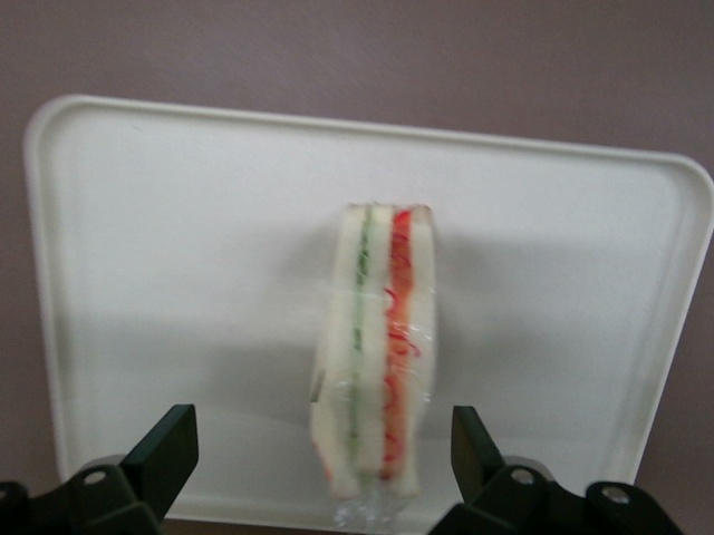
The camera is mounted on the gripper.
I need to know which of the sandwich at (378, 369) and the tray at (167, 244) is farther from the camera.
The tray.

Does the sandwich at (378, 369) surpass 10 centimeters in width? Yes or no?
No.

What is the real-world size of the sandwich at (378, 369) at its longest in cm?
14.3 centimeters.

